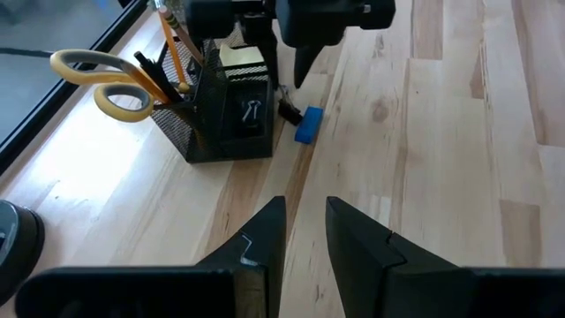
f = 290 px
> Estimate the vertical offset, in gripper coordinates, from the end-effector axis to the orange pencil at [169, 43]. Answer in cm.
The gripper should go 7 centimeters up.
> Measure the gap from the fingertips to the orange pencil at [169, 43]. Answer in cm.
The orange pencil at [169, 43] is 26 centimeters away.
